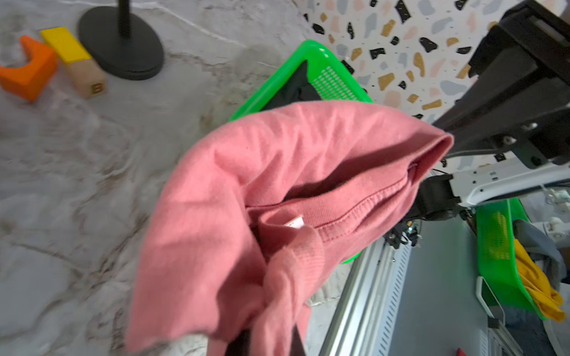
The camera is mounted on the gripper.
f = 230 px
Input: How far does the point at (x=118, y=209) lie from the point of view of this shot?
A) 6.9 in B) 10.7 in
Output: B) 10.7 in
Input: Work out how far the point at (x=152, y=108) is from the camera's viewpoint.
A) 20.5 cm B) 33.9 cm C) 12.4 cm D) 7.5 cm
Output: B) 33.9 cm
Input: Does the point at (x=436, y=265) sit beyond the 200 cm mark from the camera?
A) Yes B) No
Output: B) No
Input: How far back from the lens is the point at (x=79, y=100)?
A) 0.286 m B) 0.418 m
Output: A) 0.286 m
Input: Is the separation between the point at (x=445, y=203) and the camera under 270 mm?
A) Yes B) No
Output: B) No
